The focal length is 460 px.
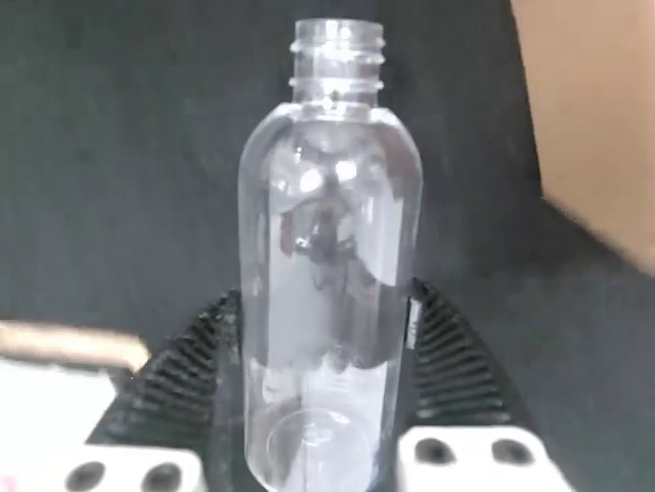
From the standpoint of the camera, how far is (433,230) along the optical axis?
14.3cm

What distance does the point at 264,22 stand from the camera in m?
0.12

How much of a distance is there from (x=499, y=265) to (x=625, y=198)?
5.8 cm

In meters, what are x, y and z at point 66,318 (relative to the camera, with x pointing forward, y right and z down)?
(0.154, -0.084, 0.025)

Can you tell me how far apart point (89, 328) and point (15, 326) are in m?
0.02

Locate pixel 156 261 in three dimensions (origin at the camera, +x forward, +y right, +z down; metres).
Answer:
(0.146, -0.052, 0.007)

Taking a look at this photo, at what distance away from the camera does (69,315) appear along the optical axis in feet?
0.51

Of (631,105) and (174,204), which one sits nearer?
(631,105)

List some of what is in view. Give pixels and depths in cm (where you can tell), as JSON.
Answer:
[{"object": "clear uncapped bottle", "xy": [330, 205]}, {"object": "cardboard box", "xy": [599, 113], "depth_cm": 9.4}]

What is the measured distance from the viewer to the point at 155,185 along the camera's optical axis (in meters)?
0.14

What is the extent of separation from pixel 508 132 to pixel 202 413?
0.353 feet

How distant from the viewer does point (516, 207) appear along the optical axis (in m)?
0.14

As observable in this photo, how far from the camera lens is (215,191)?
137 mm

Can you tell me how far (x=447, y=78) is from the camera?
12.5 centimetres

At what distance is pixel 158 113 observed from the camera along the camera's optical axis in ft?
0.42

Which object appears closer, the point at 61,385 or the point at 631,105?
the point at 631,105

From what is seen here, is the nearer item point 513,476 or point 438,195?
point 513,476

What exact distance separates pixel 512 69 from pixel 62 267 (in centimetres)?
14.4
